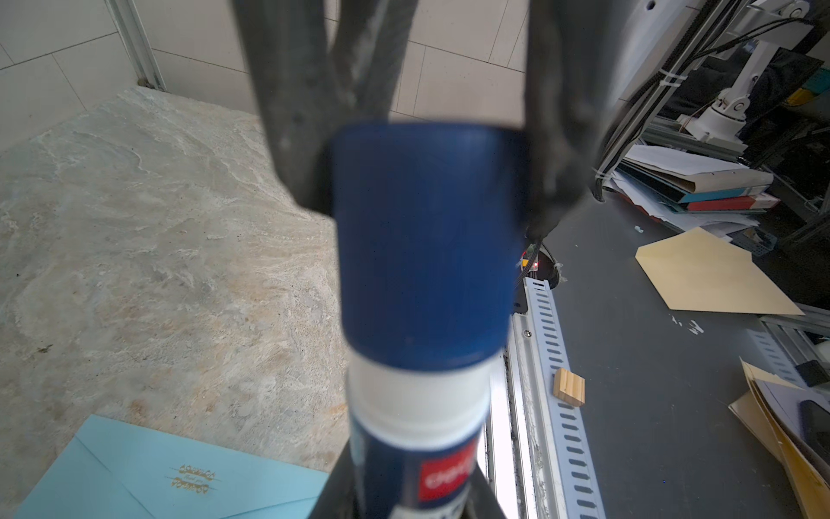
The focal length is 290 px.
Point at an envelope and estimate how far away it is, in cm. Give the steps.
Position in the image: (704, 274)
Edge pixels: (718, 311), (721, 239)
Size in pixels = √((721 − 718)² + (311 − 239)²) = 72 px
Physical size ≈ 13.2 cm
Distance = focal length × physical size / size in pixels = 290 × 13.2 / 72 = 53.2 cm
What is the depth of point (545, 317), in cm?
42.6
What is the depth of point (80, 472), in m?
0.24
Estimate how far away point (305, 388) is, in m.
0.31
